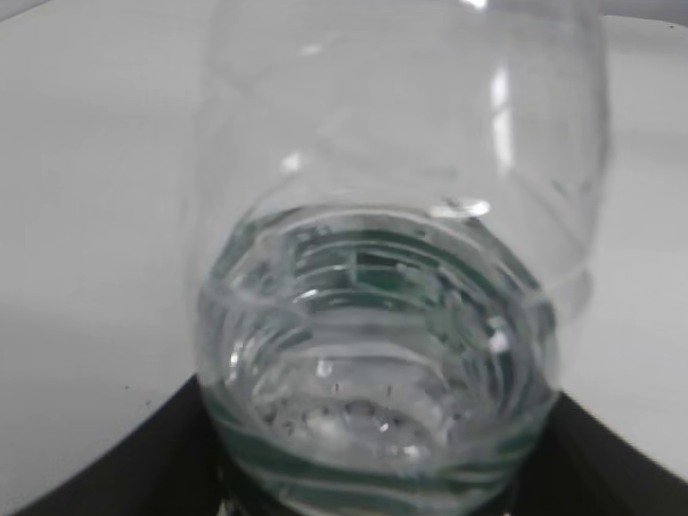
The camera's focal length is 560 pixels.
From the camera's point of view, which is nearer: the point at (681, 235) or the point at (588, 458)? the point at (588, 458)
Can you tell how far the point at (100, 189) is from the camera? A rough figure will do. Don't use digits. twenty-eight centimetres
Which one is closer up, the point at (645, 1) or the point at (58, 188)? the point at (58, 188)
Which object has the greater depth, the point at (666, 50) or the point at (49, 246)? the point at (666, 50)
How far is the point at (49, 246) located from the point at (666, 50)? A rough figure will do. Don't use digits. forty-seven centimetres
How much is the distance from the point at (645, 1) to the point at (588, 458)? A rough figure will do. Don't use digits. fifty-seven centimetres
